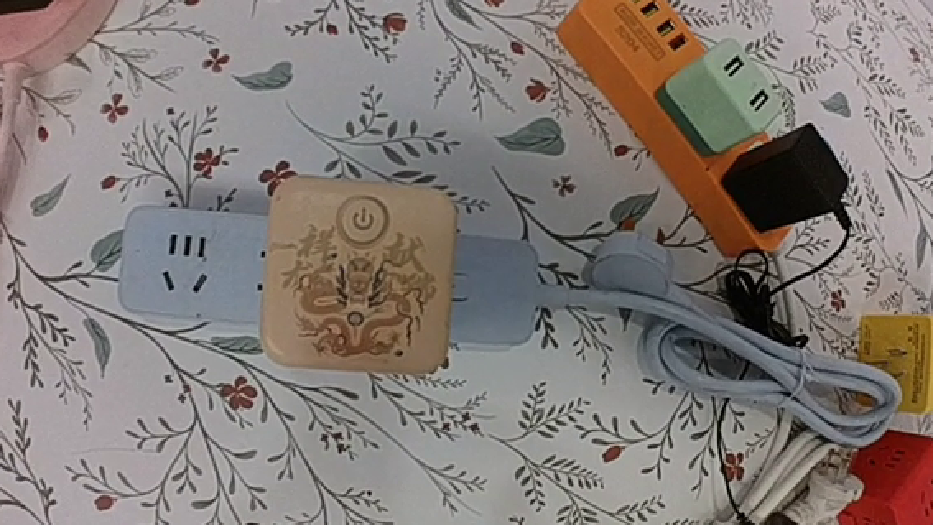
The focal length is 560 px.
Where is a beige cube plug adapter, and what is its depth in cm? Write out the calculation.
Location: (359, 252)
Edge pixels: (266, 269), (452, 283)
Size in pixels = sqrt((452 - 266)**2 + (283 - 269)**2) = 187 px
True size ~ 5.4 cm
Distance from the camera = focal length * true size / size in pixels = 560 * 5.4 / 187 = 16.2 cm
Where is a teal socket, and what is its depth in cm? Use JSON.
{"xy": [721, 101], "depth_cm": 21.6}
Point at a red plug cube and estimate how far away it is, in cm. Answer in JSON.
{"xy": [907, 496], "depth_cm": 25.2}
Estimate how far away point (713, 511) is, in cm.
28.2
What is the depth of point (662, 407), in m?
0.276
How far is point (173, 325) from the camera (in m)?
0.217
